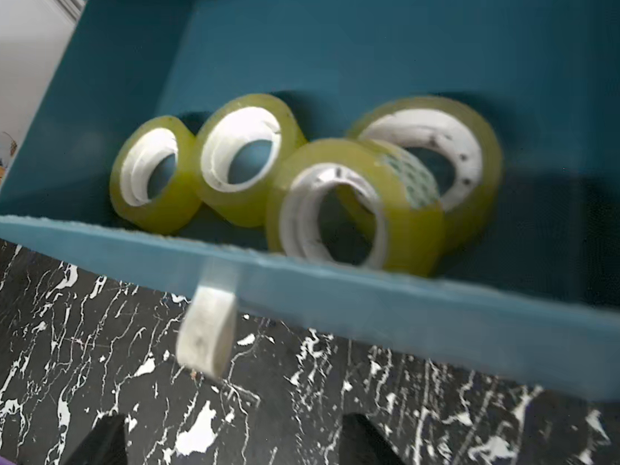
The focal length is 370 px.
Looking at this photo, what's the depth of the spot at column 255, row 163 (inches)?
~6.2 in
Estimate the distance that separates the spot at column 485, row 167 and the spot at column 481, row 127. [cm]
~1.1 cm
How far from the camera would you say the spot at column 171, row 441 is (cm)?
~28.1 cm
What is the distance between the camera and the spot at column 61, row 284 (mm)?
~383 mm
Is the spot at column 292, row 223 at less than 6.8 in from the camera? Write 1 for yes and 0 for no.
1
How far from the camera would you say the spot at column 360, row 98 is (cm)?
~15.3 cm
